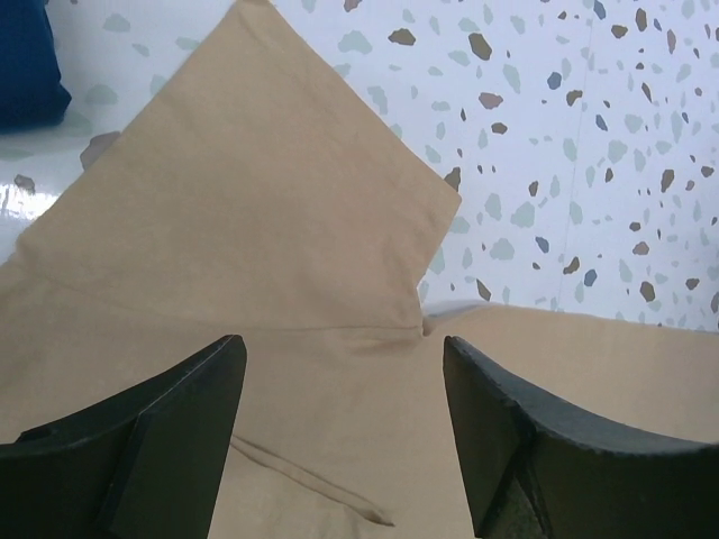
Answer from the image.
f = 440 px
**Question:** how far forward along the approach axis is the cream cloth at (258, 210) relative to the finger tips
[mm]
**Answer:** roughly 113 mm

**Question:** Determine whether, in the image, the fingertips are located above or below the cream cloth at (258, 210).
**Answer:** below

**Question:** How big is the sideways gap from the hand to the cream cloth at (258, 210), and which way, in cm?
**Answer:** left: 5.3 cm

